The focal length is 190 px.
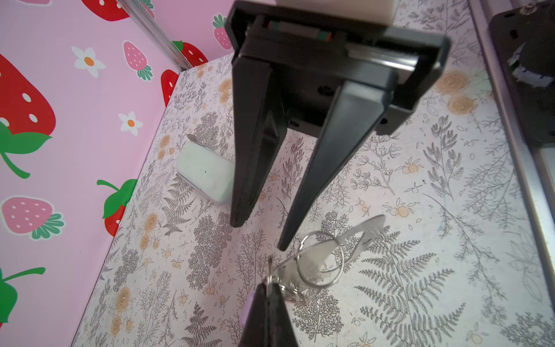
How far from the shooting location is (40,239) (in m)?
0.395

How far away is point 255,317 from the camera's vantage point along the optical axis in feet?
0.232

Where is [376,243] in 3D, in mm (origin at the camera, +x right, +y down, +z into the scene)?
(137, 72, 246)

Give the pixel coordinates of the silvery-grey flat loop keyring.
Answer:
[315,255]

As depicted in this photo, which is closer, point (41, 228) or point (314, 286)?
point (314, 286)

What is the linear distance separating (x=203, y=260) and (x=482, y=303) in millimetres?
364

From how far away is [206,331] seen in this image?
0.975ft

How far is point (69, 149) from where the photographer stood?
43.6 centimetres

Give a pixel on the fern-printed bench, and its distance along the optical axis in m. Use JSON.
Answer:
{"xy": [450, 210], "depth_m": 0.227}

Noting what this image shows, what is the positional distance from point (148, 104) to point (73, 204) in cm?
31.7

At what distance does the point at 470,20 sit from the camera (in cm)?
29.9

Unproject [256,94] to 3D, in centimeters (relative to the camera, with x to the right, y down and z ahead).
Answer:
(-0.6, -3.9, 9.3)

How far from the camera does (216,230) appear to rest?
1.172 feet

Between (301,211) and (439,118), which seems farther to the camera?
(439,118)

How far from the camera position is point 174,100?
1.966 ft

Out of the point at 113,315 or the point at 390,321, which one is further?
the point at 113,315

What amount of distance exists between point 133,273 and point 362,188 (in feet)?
1.541

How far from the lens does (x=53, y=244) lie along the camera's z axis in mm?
411

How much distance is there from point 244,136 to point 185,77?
0.661 metres
